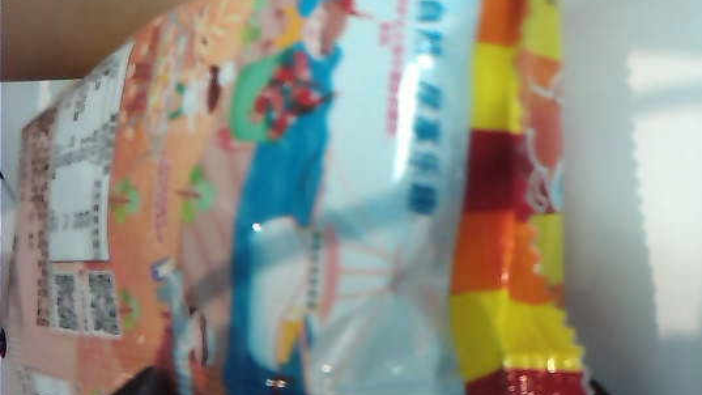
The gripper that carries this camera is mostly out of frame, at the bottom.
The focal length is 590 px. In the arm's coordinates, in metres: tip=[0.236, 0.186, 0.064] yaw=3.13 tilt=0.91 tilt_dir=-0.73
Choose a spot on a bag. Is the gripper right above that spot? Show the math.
Bag: at (392, 173)
Spot straight below the gripper: (370, 389)
Offset right in the picture ≈ 0.021 m
Offset up in the picture ≈ 0.035 m
Picture right, in the arm's axes = (cos(yaw), sin(yaw)) = (cos(3.13), sin(3.13)) = (-1.000, 0.012)
Picture up, in the arm's axes = (-sin(yaw), cos(yaw)) = (-0.012, -1.000)
Move = offset right · picture right + offset up · picture up = 0.021 · (-1.000, 0.012) + 0.035 · (-0.012, -1.000) = (-0.021, -0.035) m
Goal = tip + move = (0.236, 0.186) + (-0.021, -0.035) = (0.215, 0.151) m
Length of the move = √((-0.021)² + (-0.035)²) = 0.041 m
Lined up (within 0.02 m)? 0.041 ≥ 0.02, so no
